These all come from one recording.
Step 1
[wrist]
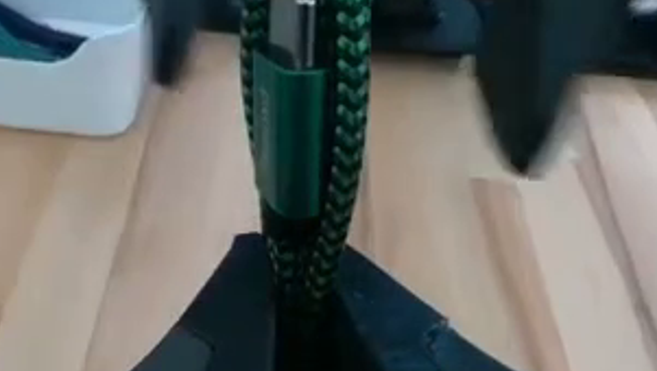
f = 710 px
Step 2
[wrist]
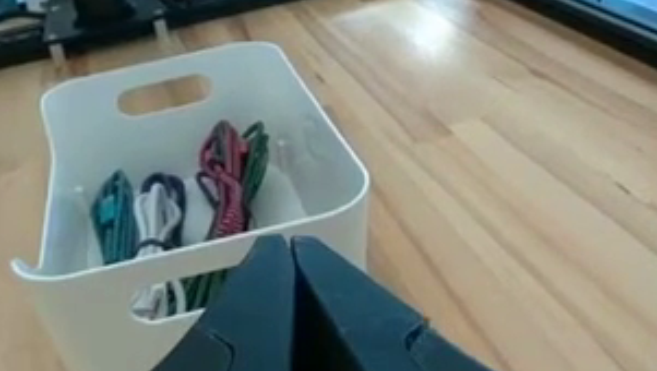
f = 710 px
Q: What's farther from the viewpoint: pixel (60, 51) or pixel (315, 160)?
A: Pixel (60, 51).
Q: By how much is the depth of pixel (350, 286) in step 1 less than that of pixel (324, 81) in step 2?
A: 46.2 centimetres.
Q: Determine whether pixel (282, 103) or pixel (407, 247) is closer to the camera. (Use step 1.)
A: Pixel (282, 103).
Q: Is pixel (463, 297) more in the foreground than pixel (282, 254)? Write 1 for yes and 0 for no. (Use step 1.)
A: 0
